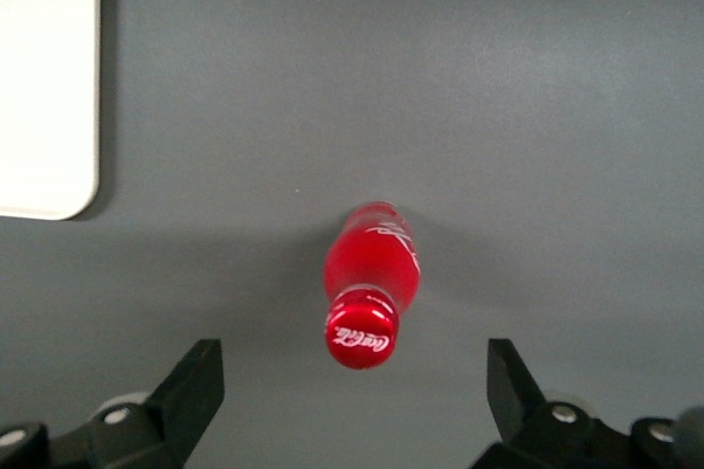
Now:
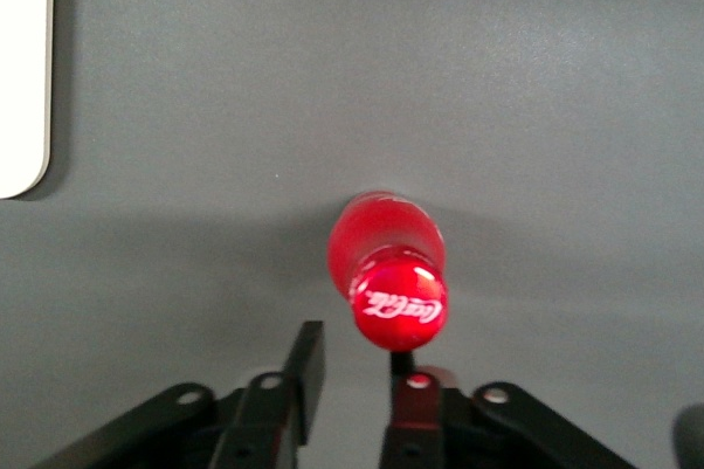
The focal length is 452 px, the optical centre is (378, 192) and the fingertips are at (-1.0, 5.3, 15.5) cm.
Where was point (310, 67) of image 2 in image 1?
[323, 94]
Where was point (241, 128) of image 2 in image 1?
[264, 149]
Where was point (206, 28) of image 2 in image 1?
[231, 64]
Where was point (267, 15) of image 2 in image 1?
[284, 51]
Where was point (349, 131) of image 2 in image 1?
[358, 149]
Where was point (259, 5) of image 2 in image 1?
[276, 42]
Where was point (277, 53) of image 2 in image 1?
[294, 83]
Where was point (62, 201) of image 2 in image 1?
[109, 221]
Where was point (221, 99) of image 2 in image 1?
[246, 125]
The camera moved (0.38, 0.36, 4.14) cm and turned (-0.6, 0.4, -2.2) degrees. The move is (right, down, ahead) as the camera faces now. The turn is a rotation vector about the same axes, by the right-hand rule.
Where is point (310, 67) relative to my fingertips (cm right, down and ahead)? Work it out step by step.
Same point in image 1: (323, 94)
Lens distortion: small
Corrected for the turn = (323, 94) rotated by (0.6, -0.4, 2.2) degrees = (324, 87)
Parallax in y = 87 − 67 = 20 px
Pixels from centre = 87 − 192 = -105 px
Depth = (focal length × move down − pixels from centre × move ahead) ÷ parallax = (452 × 0.36 − (-105) × 4.14) ÷ 20 = (162.72 − (-434.7)) ÷ 20 = 597.42 ÷ 20 = 29.9 cm
Right of the camera = (x − centre x) × depth ÷ focal length = (310 − 378) × 29.9 ÷ 452 = -4.5 cm
Down from the camera = (y − centre y) × depth ÷ focal length = (67 − 192) × 29.9 ÷ 452 = -8.3 cm
From the fingertips = (right, down, depth) − fingertips = (-4.5, -8.3, 29.9) − (-1.0, 5.3, 15.5) = (-3.5, -13.6, 14.4) cm
Between the fingers? no
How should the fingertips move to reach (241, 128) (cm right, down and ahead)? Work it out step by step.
Same point in image 1: (264, 149)
Lens distortion: small
Corrected for the turn = (264, 149) rotated by (0.6, -0.4, 2.2) degrees = (262, 140)
Parallax in x = 262 − 241 = 21 px
Pixels from centre = 262 − 378 = -116 px
Depth = (focal length × move right − pixels from centre × move ahead) ÷ parallax = (452 × 0.38 − (-116) × 4.14) ÷ 21 = (171.76 − (-480.24)) ÷ 21 = 652 ÷ 21 = 31.0 cm
Right of the camera = (x − centre x) × depth ÷ focal length = (241 − 378) × 31.0 ÷ 452 = -9.4 cm
Down from the camera = (y − centre y) × depth ÷ focal length = (128 − 192) × 31.0 ÷ 452 = -4.4 cm
From the fingertips = (right, down, depth) − fingertips = (-9.4, -4.4, 31.0) − (-1.0, 5.3, 15.5) = (-8.4, -9.7, 15.5) cm
Between the fingers? no
